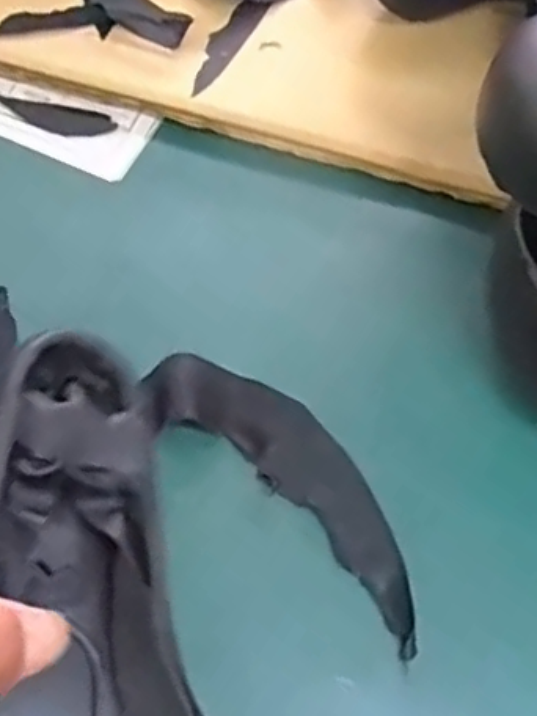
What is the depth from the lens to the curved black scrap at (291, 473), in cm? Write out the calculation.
Opposite edges: (143, 377), (416, 638)
Real size across the line of sight ≈ 15.4 cm
Apparent size = √((416 - 143)² + (638 - 377)²) = 378 px
Focal length ≈ 900 px
Depth = focal length · real size / apparent size = 900 · 15.4 / 378 = 36.7 cm
